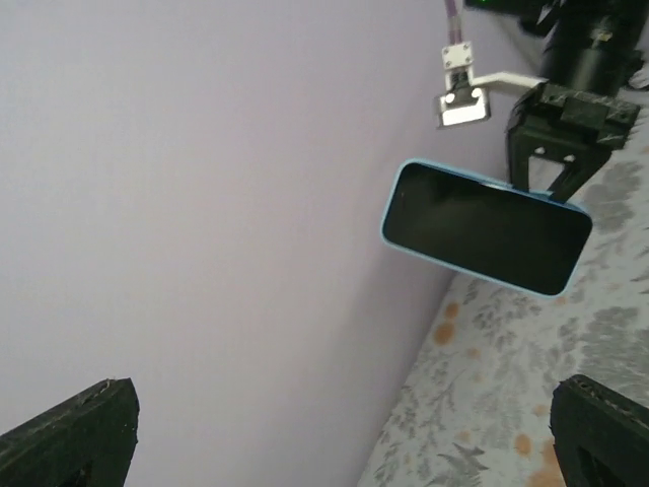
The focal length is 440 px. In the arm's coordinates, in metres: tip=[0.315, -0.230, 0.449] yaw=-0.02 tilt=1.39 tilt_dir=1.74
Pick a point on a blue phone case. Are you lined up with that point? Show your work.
Blue phone case: at (539, 195)
Spot straight below the gripper: below the image
Offset right in the image ≈ 0.033 m
Offset up in the image ≈ 0.228 m
Image right, in the arm's axes = (cos(yaw), sin(yaw)) = (cos(-0.02), sin(-0.02)) = (1.000, -0.020)
Image up, in the arm's axes = (-sin(yaw), cos(yaw)) = (0.020, 1.000)
Move = offset right · image right + offset up · image up = 0.033 · (1.000, -0.020) + 0.228 · (0.020, 1.000) = (0.038, 0.227) m
New position = tip + move = (0.315, -0.230) + (0.038, 0.227) = (0.353, -0.003) m
Distance to move = √(0.038² + 0.227²) = 0.230 m
Lined up (within 0.02 m)? 0.230 ≥ 0.02, so no
